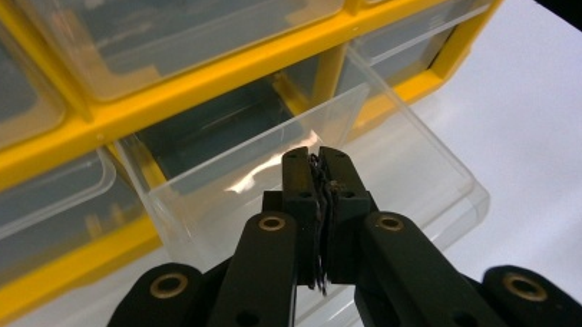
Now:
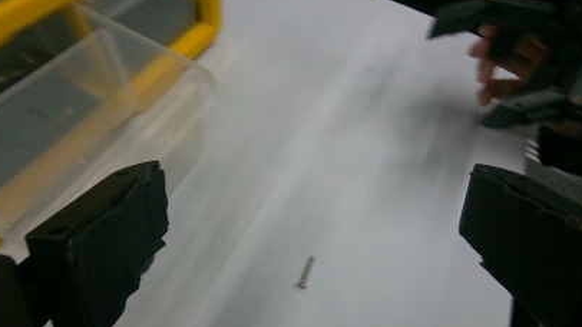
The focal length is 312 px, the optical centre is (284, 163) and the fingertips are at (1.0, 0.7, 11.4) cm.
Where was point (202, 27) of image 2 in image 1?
[430, 77]
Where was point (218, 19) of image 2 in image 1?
[450, 74]
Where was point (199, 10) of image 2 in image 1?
[435, 59]
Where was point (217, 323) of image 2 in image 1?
out of view
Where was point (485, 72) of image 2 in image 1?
out of view
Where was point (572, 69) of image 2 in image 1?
out of view
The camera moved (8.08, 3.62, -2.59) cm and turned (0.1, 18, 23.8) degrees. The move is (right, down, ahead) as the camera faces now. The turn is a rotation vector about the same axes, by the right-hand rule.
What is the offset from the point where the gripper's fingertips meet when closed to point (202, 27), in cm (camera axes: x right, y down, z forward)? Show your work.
Match in image 1: (430, 77)
Lens distortion: small
Corrected for the turn = (430, 77) rotated by (-0.1, -18, -23.8) degrees = (283, 55)
Shift in x = 283 - 202 = 81 px
Pixels from centre = 283 - 284 = -1 px
Depth = (focal length · move right - pixels from centre · move ahead) / shift = (312 · 8.08 - (-1) · (-2.59)) / 81 = (2520.96 - 2.59) / 81 = 2518.37 / 81 = 31.1 cm
Right of the camera = (x - centre x) · depth / focal length = (202 - 284) · 31.1 / 312 = -8.2 cm
Down from the camera = (y - centre y) · depth / focal length = (27 - 163) · 31.1 / 312 = -13.6 cm
From the fingertips = (right, down, depth) - fingertips = (-8.2, -13.6, 31.1) - (1.0, 0.7, 11.4) = (-9.2, -14.3, 19.7) cm
Would the fingertips close on that exact spot? no
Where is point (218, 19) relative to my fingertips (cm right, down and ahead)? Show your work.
Match in image 1: (450, 74)
Lens distortion: small
Corrected for the turn = (450, 74) rotated by (-0.1, -18, -23.8) degrees = (298, 47)
Shift in x = 298 - 218 = 80 px
Pixels from centre = 298 - 284 = 14 px
Depth = (focal length · move right - pixels from centre · move ahead) / shift = (312 · 8.08 - 14 · (-2.59)) / 80 = (2520.96 - (-36.26)) / 80 = 2557.22 / 80 = 32.0 cm
Right of the camera = (x - centre x) · depth / focal length = (218 - 284) · 32.0 / 312 = -6.8 cm
Down from the camera = (y - centre y) · depth / focal length = (19 - 163) · 32.0 / 312 = -14.8 cm
From the fingertips = (right, down, depth) - fingertips = (-6.8, -14.8, 32.0) - (1.0, 0.7, 11.4) = (-7.8, -15.5, 20.6) cm
Would the fingertips close on that exact spot? no
